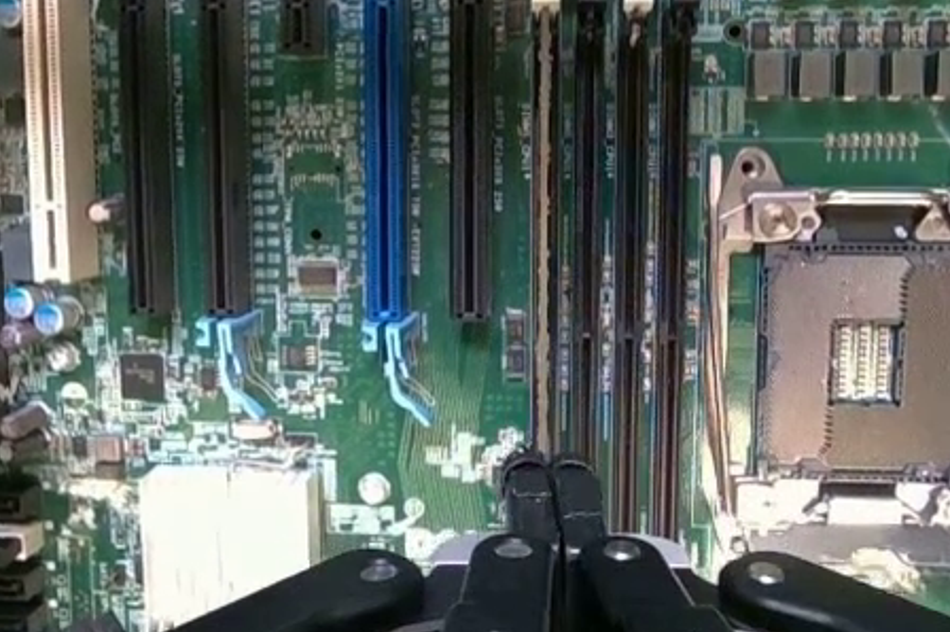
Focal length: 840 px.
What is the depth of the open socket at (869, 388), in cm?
20.6
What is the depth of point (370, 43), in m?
0.200
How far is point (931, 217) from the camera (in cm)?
19.8
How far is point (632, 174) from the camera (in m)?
0.201
